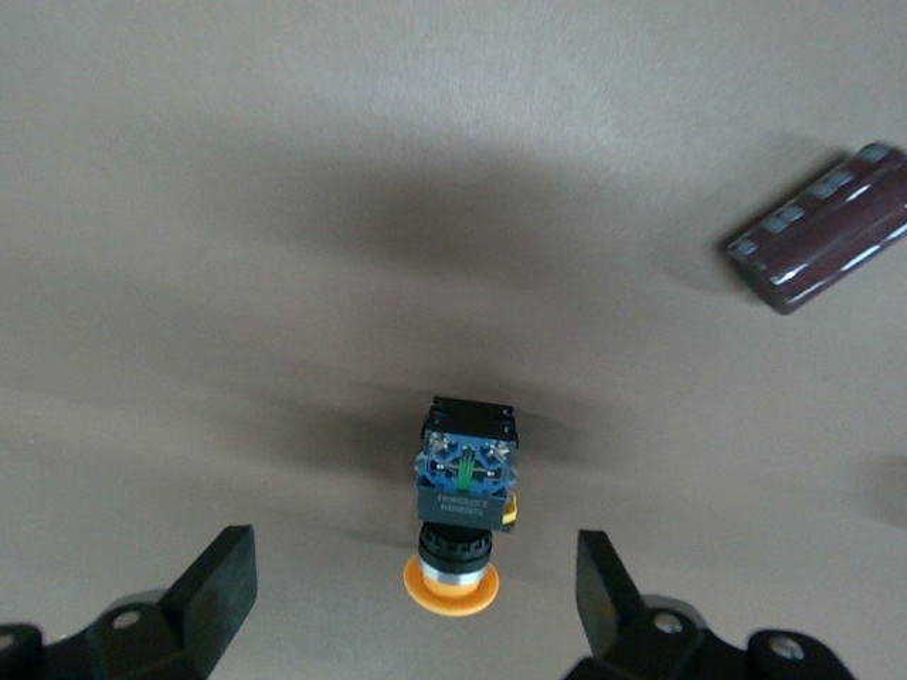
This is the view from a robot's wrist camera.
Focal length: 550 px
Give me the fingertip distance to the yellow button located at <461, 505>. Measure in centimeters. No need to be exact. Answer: 4 centimeters from the fingertips.
